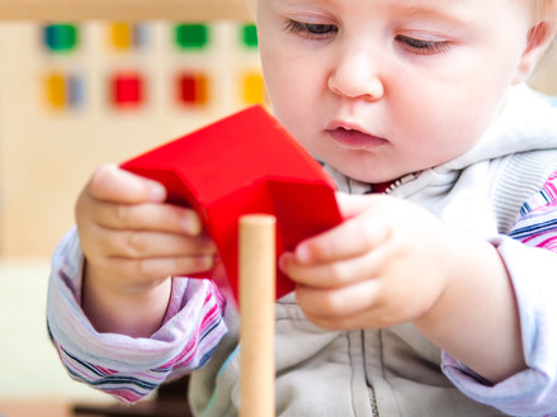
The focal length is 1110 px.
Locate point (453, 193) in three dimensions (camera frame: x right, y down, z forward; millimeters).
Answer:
(97, -8, 612)

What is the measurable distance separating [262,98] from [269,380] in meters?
2.09

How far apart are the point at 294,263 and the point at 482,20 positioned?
20 cm

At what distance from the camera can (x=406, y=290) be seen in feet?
1.44

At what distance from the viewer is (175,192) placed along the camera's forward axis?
17.8 inches

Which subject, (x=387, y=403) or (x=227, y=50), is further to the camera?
(x=227, y=50)

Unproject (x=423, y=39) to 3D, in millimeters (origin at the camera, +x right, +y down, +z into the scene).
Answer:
(73, -85, 550)

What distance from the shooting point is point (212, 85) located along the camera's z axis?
2473mm

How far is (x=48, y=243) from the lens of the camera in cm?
253

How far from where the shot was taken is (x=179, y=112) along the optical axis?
248 cm

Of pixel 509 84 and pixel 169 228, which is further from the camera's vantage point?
pixel 509 84

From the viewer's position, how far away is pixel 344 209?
0.44 meters

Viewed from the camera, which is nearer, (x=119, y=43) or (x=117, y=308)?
(x=117, y=308)

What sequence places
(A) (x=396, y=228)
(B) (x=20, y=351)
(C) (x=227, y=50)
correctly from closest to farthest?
(A) (x=396, y=228) < (B) (x=20, y=351) < (C) (x=227, y=50)

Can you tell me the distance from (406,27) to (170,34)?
1.96 metres

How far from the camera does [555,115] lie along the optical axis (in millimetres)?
634

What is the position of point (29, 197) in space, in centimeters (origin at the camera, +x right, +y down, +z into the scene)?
(-55, -3, 250)

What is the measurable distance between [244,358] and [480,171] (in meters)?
0.27

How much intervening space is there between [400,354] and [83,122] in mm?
1953

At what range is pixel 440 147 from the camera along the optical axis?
587 millimetres

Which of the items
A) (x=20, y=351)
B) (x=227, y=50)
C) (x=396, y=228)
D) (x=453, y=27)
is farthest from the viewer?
(x=227, y=50)

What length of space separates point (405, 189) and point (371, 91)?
10 centimetres

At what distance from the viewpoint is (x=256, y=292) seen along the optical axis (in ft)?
1.29
